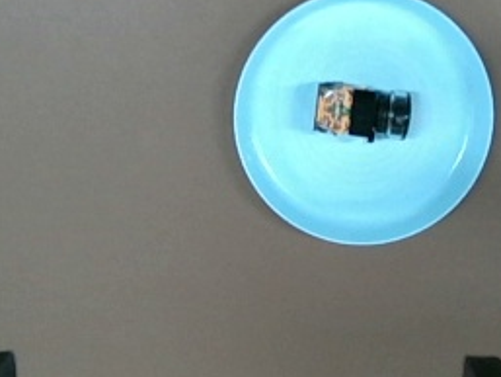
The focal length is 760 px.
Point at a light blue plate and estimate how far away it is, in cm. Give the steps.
Location: (347, 190)
Endpoints: (234, 116), (494, 116)
Apparent size = 494 - 234 = 260 px
Actual size ≈ 18.7 cm
Distance = focal length · actual size / apparent size = 760 · 18.7 / 260 = 54.7 cm
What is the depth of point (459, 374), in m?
0.59
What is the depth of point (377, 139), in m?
0.56
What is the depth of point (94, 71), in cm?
56.0
